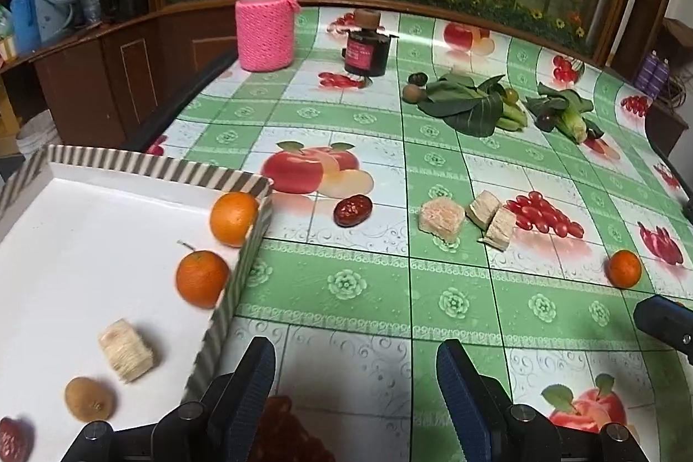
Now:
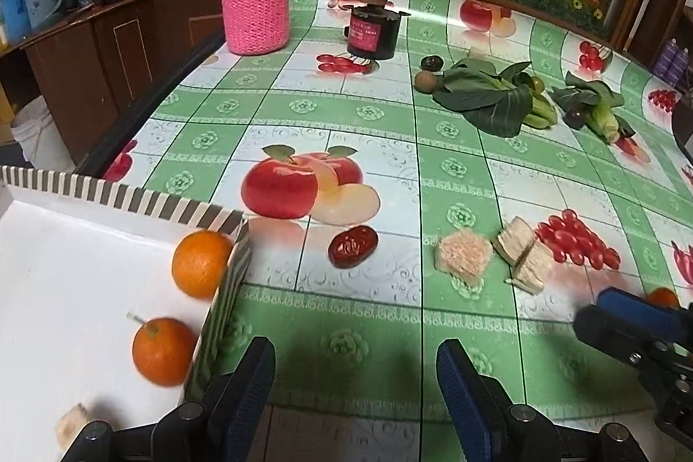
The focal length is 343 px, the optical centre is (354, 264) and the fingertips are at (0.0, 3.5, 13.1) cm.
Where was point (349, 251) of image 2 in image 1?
[350, 212]
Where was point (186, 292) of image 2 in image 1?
[221, 239]
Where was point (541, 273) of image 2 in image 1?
[506, 229]
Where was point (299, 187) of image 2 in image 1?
[308, 171]
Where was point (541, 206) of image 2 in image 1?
[509, 188]
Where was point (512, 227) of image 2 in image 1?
[481, 197]
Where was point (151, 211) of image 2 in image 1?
[191, 179]
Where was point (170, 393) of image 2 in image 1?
[204, 315]
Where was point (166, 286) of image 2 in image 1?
[204, 235]
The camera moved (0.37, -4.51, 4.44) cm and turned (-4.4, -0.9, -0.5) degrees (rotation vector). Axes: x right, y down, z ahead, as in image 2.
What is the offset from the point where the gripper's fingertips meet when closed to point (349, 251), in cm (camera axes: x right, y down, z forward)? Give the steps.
In image 1: (350, 212)
Lens distortion: small
Corrected for the turn = (350, 212) rotated by (4.4, 0.9, 0.5) degrees = (356, 185)
Disparity in y = 185 − 251 = -66 px
Pixels from centre = 185 − 264 = -79 px
Depth = (focal length × move down − pixels from centre × move ahead) / disparity = (343 × (-4.51) − (-79) × 4.44) / (-66) = (-1546.93 − (-350.76)) / (-66) = -1196.17 / (-66) = 18.1 cm
Right of the camera = (x − centre x) × depth / focal length = (349 − 354) × 18.1 / 343 = -0.3 cm
Down from the camera = (y − centre y) × depth / focal length = (251 − 264) × 18.1 / 343 = -0.7 cm
From the fingertips = (right, down, depth) − fingertips = (-0.3, -0.7, 18.1) − (0.0, 3.5, 13.1) = (-0.3, -4.2, 5.0) cm
Between the fingers? no
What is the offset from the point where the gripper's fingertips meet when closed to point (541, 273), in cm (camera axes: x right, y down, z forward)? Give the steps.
In image 1: (506, 229)
Lens distortion: large, but it mostly cancels out here
Corrected for the turn = (506, 229) rotated by (4.4, 0.9, 0.5) degrees = (515, 203)
Disparity in y = 203 − 273 = -70 px
Pixels from centre = 203 − 264 = -61 px
Depth = (focal length × move down − pixels from centre × move ahead) / disparity = (343 × (-4.51) − (-61) × 4.44) / (-70) = (-1546.93 − (-270.84)) / (-70) = -1276.09 / (-70) = 18.2 cm
Right of the camera ≈ 11.0 cm
Down from the camera ≈ 0.5 cm
From the fingertips = (right, down, depth) − fingertips = (11.0, 0.5, 18.2) − (0.0, 3.5, 13.1) = (11.0, -3.0, 5.1) cm
Between the fingers? no
